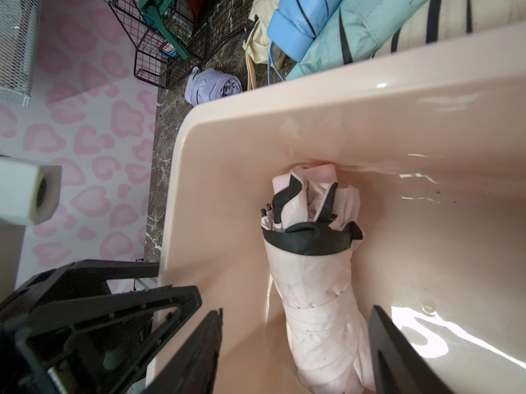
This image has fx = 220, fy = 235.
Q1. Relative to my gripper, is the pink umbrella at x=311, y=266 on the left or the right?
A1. right

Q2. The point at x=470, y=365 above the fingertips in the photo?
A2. no

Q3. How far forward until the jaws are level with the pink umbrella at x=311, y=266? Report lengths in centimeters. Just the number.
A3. 5.3

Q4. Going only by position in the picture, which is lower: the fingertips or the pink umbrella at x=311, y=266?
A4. the fingertips

